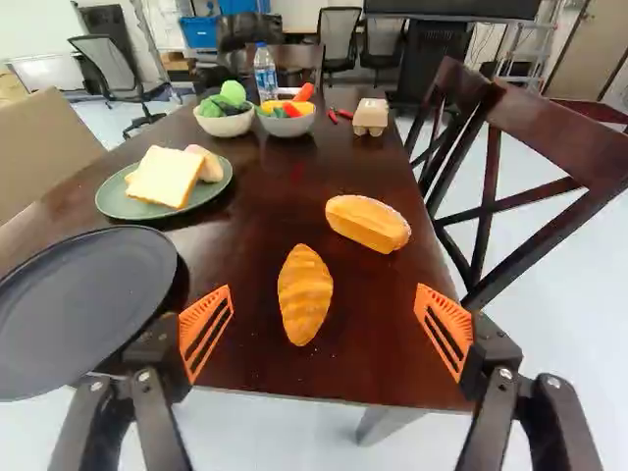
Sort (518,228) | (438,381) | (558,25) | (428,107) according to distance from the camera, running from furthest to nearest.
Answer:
(558,25) → (518,228) → (428,107) → (438,381)

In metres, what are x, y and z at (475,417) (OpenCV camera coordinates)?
(0.059, 0.067, 0.090)

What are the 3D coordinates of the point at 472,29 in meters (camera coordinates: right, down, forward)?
(1.584, -2.294, 2.426)

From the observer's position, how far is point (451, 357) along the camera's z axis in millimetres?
133

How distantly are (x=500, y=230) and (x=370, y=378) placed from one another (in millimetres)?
1578

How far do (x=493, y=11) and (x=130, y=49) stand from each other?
479.1 centimetres

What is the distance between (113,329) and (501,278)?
0.667m

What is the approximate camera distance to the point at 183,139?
0.662 metres

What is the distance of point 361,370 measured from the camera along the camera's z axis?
0.796 ft

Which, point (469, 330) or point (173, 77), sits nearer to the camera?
point (469, 330)

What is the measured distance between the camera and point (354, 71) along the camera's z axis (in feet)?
9.986

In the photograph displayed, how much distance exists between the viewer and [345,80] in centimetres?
314.0

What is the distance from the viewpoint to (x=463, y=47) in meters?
2.525

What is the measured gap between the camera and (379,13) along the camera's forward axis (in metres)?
2.483

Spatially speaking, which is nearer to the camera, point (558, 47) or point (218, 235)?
point (218, 235)

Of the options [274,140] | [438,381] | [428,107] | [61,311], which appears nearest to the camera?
[438,381]

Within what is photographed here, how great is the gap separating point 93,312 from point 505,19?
3839 mm

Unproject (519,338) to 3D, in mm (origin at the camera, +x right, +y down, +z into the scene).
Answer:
(811, 383, 958)

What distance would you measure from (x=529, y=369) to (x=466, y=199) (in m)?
1.125

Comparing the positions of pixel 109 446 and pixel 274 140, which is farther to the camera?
pixel 274 140

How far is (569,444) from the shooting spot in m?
0.078

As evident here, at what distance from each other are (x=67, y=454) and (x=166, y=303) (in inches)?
9.81

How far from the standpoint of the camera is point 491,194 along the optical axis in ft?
1.872
